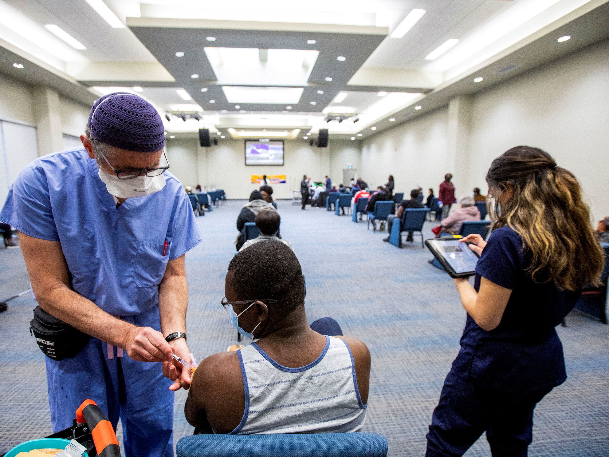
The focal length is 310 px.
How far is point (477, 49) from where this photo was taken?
7441mm

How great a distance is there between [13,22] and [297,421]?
29.6 feet

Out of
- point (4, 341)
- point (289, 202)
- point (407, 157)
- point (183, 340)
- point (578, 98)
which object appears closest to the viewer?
point (183, 340)

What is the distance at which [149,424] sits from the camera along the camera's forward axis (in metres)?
1.08

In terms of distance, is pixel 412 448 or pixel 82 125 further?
pixel 82 125

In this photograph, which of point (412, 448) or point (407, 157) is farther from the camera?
point (407, 157)

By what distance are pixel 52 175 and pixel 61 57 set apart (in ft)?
31.5

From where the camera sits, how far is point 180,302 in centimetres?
108

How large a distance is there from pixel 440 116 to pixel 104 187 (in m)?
12.2

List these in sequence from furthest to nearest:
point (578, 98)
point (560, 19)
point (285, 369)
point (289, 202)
point (289, 202), point (578, 98), point (560, 19), point (285, 369)

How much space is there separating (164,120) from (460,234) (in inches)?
580

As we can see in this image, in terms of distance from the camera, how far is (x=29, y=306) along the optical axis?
3378 mm

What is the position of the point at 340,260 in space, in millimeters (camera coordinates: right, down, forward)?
(619, 548, 5379)

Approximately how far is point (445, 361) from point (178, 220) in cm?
231

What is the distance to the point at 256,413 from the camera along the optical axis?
2.47 feet

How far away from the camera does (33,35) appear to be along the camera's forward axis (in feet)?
21.5

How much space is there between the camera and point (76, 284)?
2.93ft

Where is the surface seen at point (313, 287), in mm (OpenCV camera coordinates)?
(119, 759, 4040)

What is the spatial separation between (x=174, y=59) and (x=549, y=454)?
795cm

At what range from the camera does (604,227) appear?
5.05 meters

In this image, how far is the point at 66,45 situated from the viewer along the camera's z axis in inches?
276

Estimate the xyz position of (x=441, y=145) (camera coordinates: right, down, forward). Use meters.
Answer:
(4.80, -2.92, 11.12)

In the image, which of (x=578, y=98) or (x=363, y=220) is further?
(x=363, y=220)
